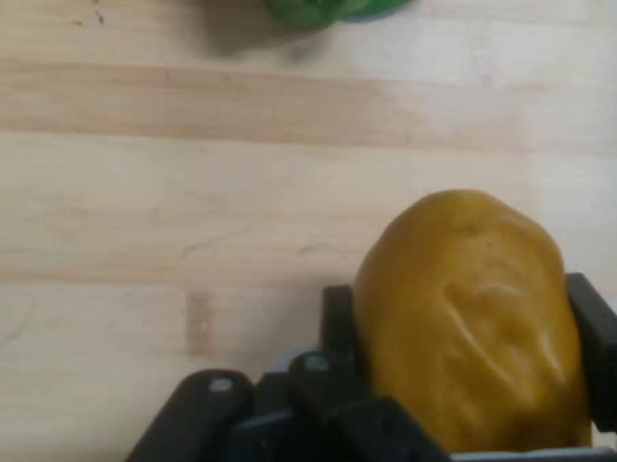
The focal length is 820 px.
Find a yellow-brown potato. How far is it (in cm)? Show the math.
Location: (475, 317)
Opposite edges: (360, 337), (571, 312)
Span in pixels = √((571 − 360)² + (337 − 312)²) = 212 px
True span ≈ 4.1 cm
Distance from the camera = focal length × true span / span in pixels = 820 × 4.1 / 212 = 15.9 cm
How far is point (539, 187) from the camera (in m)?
0.273
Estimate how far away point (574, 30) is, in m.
0.289
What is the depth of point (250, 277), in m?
0.256
